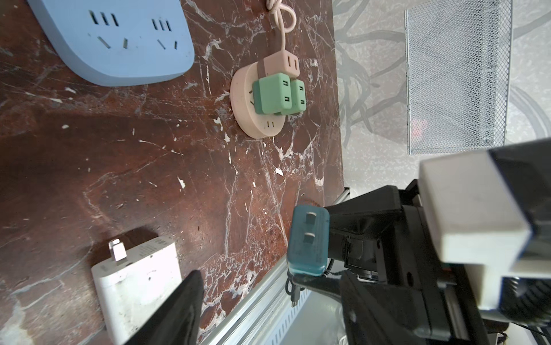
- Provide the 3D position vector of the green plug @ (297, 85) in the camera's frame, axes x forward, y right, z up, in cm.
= (27.5, 3.3, 11.4)
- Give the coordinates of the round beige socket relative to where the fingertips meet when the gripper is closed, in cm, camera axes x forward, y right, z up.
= (18.1, -2.1, 11.1)
